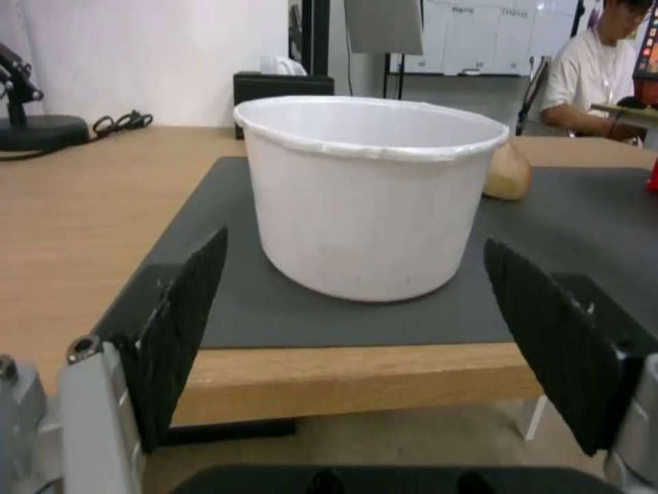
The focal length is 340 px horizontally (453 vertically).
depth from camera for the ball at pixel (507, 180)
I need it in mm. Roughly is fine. about 442 millimeters
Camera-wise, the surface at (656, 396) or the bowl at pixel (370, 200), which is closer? the surface at (656, 396)
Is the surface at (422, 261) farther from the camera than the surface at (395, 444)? no
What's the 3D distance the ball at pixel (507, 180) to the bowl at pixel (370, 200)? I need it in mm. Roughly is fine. about 305 millimeters
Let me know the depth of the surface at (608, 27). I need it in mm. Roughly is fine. about 1850 millimeters
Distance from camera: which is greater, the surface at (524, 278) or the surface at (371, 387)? the surface at (371, 387)
